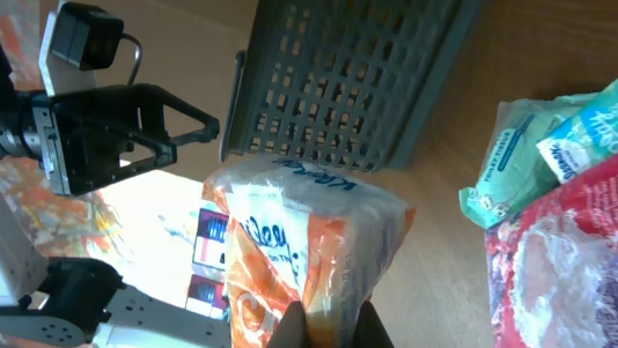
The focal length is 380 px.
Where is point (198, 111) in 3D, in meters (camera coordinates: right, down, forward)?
(-0.109, -0.062, 0.381)

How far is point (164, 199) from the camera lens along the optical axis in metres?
2.877

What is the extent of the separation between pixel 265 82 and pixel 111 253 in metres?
3.051

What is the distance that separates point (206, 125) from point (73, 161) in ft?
0.431

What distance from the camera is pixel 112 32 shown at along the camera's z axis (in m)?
0.311

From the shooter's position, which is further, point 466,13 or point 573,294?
point 466,13

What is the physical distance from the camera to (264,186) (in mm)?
109

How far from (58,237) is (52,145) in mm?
3304

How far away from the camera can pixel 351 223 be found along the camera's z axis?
8.5 centimetres

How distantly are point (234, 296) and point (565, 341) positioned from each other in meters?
0.152

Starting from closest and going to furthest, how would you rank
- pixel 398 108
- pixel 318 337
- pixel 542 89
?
pixel 318 337, pixel 542 89, pixel 398 108

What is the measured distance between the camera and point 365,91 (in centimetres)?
52.5

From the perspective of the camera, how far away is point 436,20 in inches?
19.14

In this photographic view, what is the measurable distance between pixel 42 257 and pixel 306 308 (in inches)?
19.85

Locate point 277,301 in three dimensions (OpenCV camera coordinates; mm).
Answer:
(-10, 39, 116)

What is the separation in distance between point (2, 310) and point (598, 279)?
56.3 cm

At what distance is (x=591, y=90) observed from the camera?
10.71 inches

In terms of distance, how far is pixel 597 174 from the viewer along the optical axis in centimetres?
18.7

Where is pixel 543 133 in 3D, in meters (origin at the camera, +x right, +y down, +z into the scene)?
(0.170, -0.030, 0.264)

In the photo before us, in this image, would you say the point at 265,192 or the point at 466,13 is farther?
the point at 466,13

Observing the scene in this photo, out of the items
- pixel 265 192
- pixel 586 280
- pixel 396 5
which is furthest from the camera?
pixel 396 5

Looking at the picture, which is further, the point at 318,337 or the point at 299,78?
the point at 299,78

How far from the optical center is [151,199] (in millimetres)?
2885
